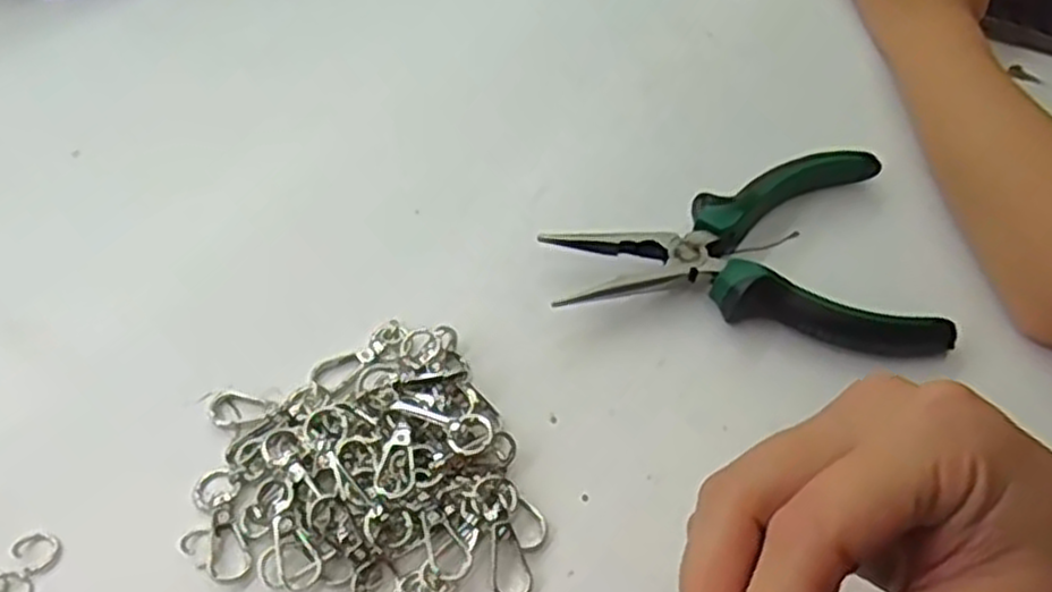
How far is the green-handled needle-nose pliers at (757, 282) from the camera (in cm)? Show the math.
Edge pixels: (565, 298), (944, 353)
Physical size parallel to the image plane ≈ 15.3 cm
Apparent size = √((944 - 565)² + (353 - 298)²) = 383 px
Focal length ≈ 850 px
Distance from the camera = focal length · physical size / apparent size = 850 · 15.3 / 383 = 34.0 cm
